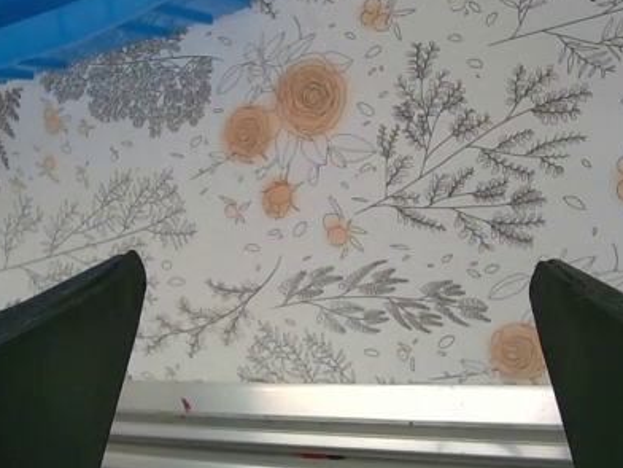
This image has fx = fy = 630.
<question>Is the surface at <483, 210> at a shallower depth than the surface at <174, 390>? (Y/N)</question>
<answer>Y.</answer>
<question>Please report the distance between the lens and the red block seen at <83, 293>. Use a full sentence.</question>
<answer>There isn't a red block in this view.</answer>
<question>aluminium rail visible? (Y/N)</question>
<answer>Y.</answer>
